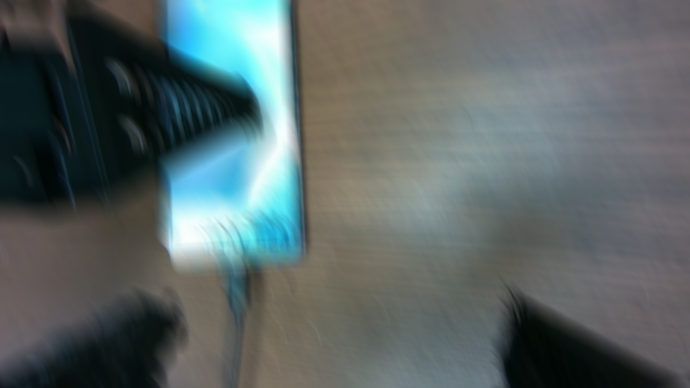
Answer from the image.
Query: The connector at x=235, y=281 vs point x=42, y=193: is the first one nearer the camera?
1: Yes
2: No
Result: 2
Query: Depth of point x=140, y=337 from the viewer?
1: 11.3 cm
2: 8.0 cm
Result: 2
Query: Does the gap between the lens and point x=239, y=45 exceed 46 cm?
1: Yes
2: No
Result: 2
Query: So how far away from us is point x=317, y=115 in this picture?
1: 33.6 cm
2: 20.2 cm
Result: 2
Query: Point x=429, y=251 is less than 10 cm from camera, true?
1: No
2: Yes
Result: 1
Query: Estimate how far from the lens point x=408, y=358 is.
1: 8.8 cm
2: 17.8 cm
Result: 2
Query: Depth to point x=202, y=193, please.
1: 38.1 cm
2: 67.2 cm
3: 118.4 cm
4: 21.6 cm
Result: 4
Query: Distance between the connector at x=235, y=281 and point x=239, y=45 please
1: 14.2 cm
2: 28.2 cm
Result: 1
